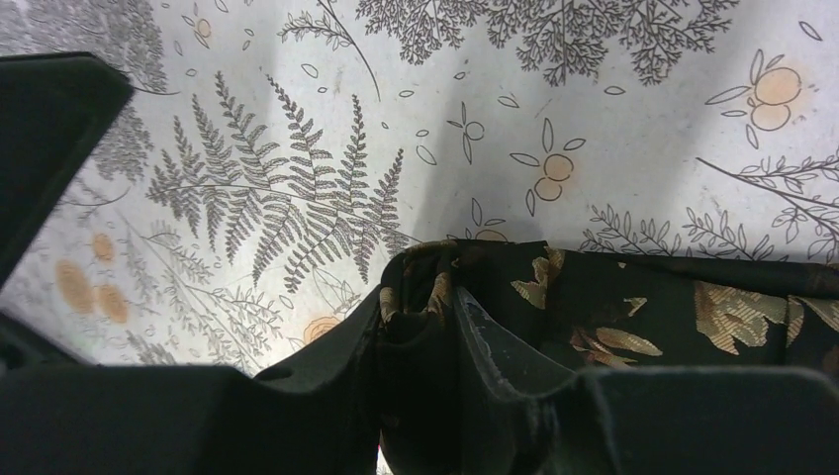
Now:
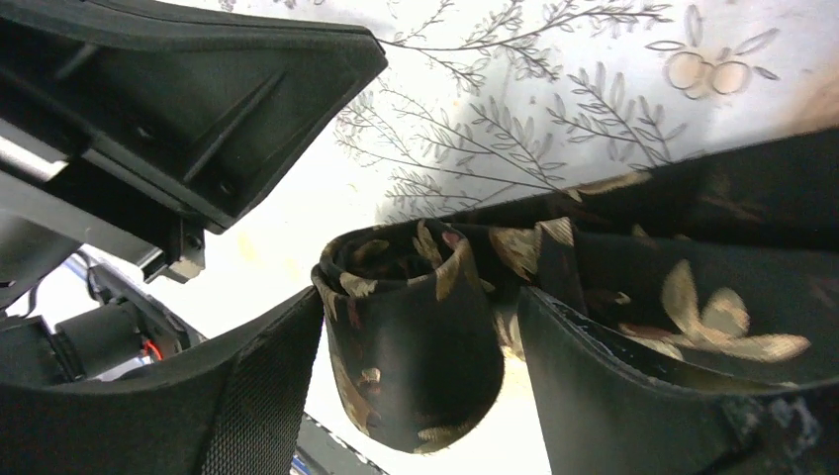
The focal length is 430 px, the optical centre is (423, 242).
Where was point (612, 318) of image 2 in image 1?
moved
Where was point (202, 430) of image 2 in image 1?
on the gripper
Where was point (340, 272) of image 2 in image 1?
moved
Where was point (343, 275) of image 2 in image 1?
moved
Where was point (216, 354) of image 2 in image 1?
on the gripper
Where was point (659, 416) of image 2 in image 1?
on the gripper
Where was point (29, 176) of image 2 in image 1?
out of view
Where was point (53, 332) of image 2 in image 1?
out of view
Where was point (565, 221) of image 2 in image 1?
moved
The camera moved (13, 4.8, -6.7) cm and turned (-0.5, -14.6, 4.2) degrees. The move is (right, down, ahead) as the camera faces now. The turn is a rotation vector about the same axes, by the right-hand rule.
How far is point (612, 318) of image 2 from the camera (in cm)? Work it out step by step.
Match in image 1: it moved, so can't triangulate
Depth by eye ≈ 13.1 cm
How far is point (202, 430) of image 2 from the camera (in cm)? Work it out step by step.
Match in image 1: it moves with the camera, so can't triangulate
Depth by eye ≈ 6.9 cm
